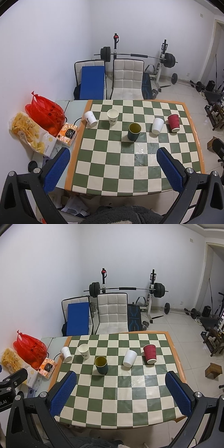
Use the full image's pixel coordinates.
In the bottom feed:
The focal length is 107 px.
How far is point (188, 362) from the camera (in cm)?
149.3
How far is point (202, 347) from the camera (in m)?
1.72
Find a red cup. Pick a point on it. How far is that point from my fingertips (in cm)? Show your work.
Where the fingertips would meet: pixel (121, 370), depth ~ 12.9 cm
Red cup: pixel (150, 353), depth ~ 65.6 cm
Forward = object depth - fingertip depth = 65.6 - 12.9 = 52.7 cm
Right of the fingertips ~ 18.5 cm
Down from the fingertips ~ 4.4 cm
Total distance = sqrt(forward**2 + right**2 + down**2) = sqrt(52.7**2 + 18.5**2 + 4.4**2) = 56.0 cm
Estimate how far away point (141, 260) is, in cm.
174.0
